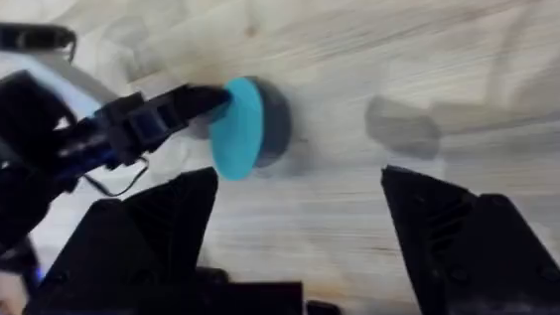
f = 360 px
Operator: By how much does the camera's distance to pixel (194, 164) exceed its distance to pixel (277, 77)? A rough figure will do.
Robot: About 0.11 metres
Operator: Is the camera closer to pixel (243, 280) than to pixel (309, 252)?
Robot: No
Operator: Tell me which of pixel (411, 149) and pixel (52, 186) sits nearer to the lens.
Robot: Pixel (411, 149)
Operator: Depth reading at pixel (417, 60)? A rough figure will do.
Robot: About 0.30 metres
Operator: How far off is pixel (411, 149) from pixel (194, 164)? A rough figure will do.
Robot: About 0.30 metres
Operator: What's the as-the-crow-flies distance from pixel (52, 186) to pixel (243, 280)? A rough figure will do.
Robot: About 0.26 metres
Operator: Please compute the straight-line distance between pixel (417, 60) and pixel (309, 252). A rough figure will do.
Robot: About 0.25 metres
